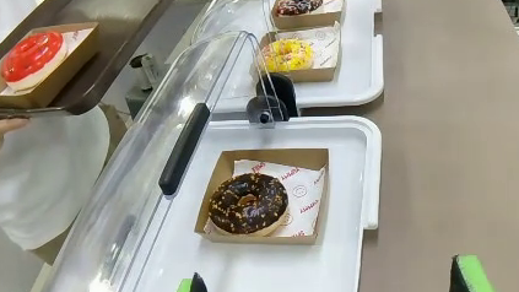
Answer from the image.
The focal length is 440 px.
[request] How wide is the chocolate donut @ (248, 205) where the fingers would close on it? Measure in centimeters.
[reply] 9.0 centimeters.
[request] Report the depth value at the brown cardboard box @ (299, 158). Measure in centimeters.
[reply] 55.9 centimeters.
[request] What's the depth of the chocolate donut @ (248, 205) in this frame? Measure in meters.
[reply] 0.506 meters.
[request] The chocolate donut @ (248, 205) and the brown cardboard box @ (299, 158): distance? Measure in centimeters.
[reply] 9.5 centimeters.
